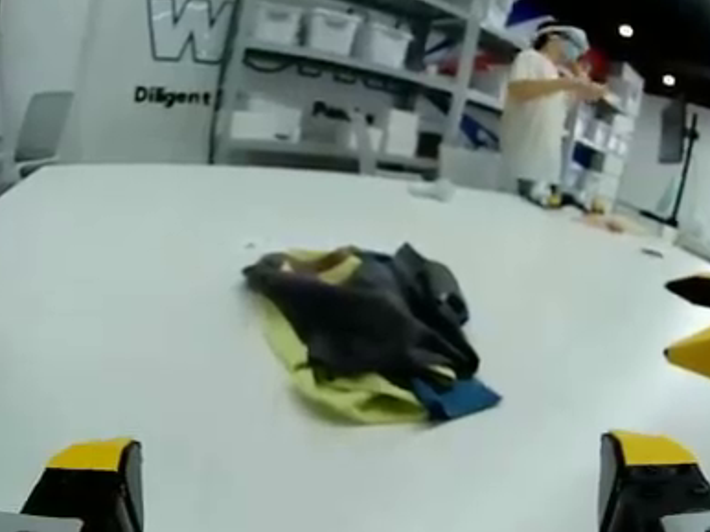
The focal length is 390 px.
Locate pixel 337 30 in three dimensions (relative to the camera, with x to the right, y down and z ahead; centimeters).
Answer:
(-11.3, -132.4, 192.3)

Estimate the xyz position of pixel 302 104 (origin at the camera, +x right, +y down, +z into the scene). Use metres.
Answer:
(-0.385, -1.159, 2.630)

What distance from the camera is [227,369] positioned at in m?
0.279

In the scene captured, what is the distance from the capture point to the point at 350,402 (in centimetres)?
25.2

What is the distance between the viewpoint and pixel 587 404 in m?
0.296

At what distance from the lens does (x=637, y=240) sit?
1253mm

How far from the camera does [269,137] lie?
2.096 m

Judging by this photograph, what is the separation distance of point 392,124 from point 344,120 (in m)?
0.547

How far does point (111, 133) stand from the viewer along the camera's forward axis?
208.5 centimetres

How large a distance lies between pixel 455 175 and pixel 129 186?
3.765 feet

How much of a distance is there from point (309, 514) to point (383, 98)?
3087 mm

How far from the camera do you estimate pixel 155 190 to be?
2.272 ft

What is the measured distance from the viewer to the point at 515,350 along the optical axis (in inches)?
14.60

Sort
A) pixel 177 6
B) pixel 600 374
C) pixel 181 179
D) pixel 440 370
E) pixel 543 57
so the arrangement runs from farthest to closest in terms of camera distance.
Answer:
pixel 177 6 → pixel 543 57 → pixel 181 179 → pixel 600 374 → pixel 440 370

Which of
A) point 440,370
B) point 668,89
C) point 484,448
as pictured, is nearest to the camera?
point 484,448

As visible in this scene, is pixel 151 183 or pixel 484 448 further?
pixel 151 183

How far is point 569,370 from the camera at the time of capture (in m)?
0.345

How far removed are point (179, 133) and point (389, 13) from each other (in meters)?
1.806

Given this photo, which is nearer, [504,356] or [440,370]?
[440,370]

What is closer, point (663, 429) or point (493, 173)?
point (663, 429)

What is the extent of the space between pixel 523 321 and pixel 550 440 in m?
0.205

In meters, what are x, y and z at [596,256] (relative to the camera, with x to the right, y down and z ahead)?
(0.595, -0.022, 0.834)

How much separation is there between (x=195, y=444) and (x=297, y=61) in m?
2.762
